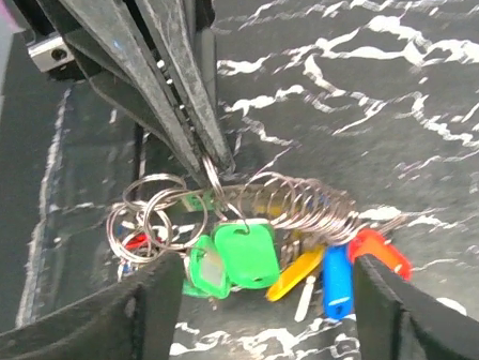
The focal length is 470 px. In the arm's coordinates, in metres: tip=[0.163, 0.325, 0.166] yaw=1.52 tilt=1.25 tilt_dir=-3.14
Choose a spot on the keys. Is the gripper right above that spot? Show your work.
Keys: at (245, 253)
Where the gripper would land: (311, 323)
Gap right in the image ≈ -0.010 m
Gap up in the image ≈ 0.008 m
Image right, in the arm's axes = (cos(yaw), sin(yaw)) = (cos(1.52), sin(1.52)) = (0.051, 0.999)
Image up, in the arm's axes = (-sin(yaw), cos(yaw)) = (-0.999, 0.051)
Move = gap right * image right + gap up * image up = -0.010 * (0.051, 0.999) + 0.008 * (-0.999, 0.051) = (-0.009, -0.010) m
Goal = tip + move = (0.163, 0.325) + (-0.009, -0.010) = (0.154, 0.315) m
Distance to move = sqrt((-0.009)^2 + (-0.010)^2) = 0.013 m
Lined up (within 0.02 m)? 0.013 < 0.02, so yes
